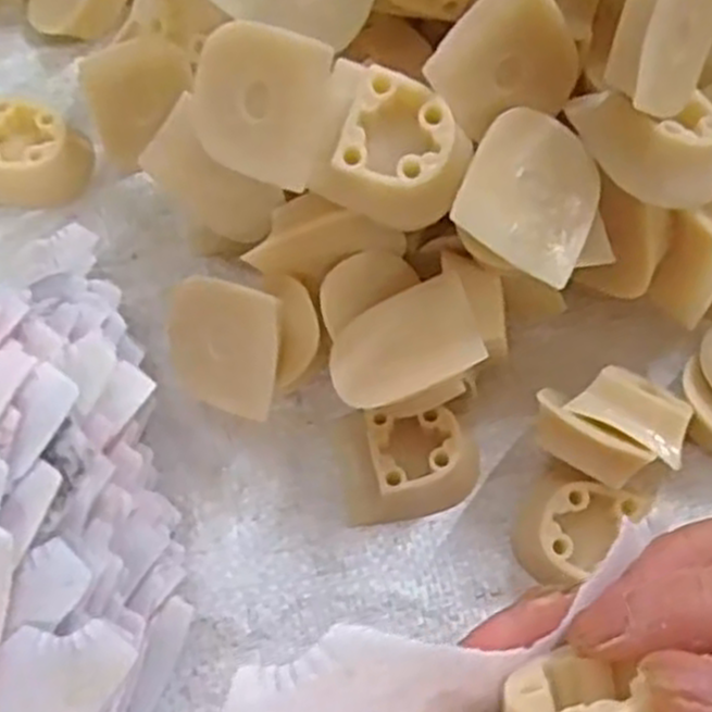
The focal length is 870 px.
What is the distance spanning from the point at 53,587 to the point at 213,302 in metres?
0.098

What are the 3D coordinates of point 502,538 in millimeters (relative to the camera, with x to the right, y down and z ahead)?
(48, 59, 276)

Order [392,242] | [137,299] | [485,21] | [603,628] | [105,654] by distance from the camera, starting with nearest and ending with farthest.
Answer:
[603,628], [105,654], [485,21], [392,242], [137,299]

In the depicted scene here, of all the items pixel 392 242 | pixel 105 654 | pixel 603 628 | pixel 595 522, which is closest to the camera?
pixel 603 628

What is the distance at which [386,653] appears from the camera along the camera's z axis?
15.7cm

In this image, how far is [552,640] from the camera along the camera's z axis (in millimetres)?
168

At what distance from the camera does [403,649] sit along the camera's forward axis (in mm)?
158

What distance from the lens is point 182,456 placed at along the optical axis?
11.62 inches

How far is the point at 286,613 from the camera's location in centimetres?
26.7

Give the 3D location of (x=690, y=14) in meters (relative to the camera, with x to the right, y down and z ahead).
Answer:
(0.089, -0.090, 0.230)

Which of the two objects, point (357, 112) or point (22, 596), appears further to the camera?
point (357, 112)

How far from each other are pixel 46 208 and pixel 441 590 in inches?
7.88

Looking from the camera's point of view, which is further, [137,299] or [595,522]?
[137,299]

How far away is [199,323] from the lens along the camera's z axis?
0.280 metres

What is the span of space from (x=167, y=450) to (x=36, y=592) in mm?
92

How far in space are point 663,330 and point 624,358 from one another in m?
0.017

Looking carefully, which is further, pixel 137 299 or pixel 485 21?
pixel 137 299

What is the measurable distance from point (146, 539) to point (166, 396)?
2.37 inches

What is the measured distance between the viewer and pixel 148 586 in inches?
9.68

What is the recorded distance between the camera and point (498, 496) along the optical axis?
0.284 m

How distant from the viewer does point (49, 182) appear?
0.330 m

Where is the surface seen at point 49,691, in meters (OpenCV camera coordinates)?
(-0.070, 0.077, 0.201)

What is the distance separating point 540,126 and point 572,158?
0.042 feet
